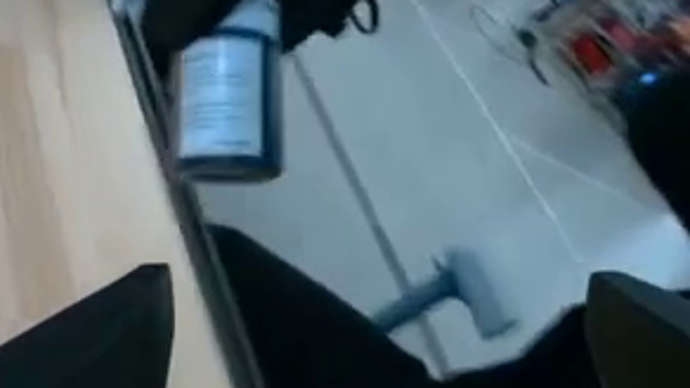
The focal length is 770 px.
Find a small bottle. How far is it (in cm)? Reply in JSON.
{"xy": [225, 143], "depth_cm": 12.1}
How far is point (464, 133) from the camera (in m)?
3.267
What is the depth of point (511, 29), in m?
4.379
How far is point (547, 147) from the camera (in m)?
3.881
